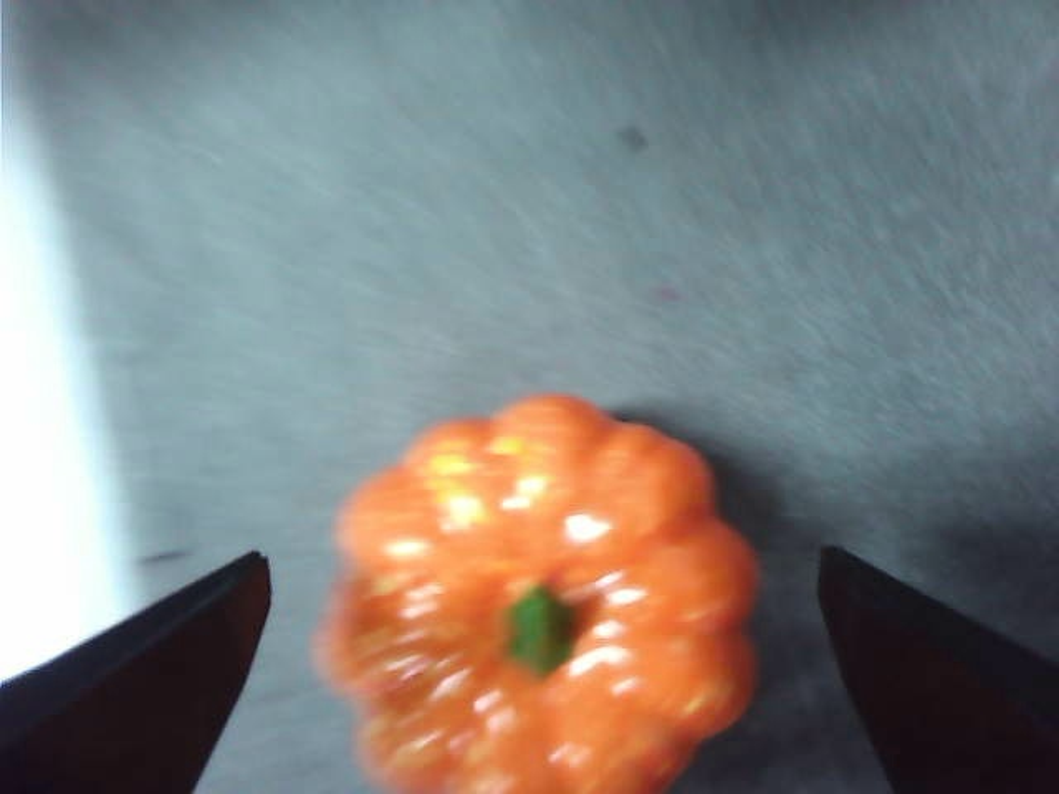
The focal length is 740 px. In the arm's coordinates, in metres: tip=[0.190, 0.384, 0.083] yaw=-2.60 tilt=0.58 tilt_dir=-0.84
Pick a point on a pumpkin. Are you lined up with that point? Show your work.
Pumpkin: at (538, 596)
Spot straight below the gripper: (552, 572)
Offset right in the picture: about -0.003 m
Offset up in the picture: about -0.004 m
Picture right, in the arm's axes = (cos(yaw), sin(yaw)) = (cos(-2.60), sin(-2.60)) = (-0.857, -0.516)
Picture up, in the arm's axes = (-sin(yaw), cos(yaw)) = (0.516, -0.857)
Move = offset right * picture right + offset up * picture up = -0.003 * (-0.857, -0.516) + (-0.004) * (0.516, -0.857) = (0.001, 0.005) m
Goal = tip + move = (0.190, 0.384) + (0.001, 0.005) = (0.191, 0.389) m
Length of the move = sqrt(0.001^2 + 0.005^2) = 0.005 m
Lined up (within 0.02 m)? 0.005 < 0.02, so yes
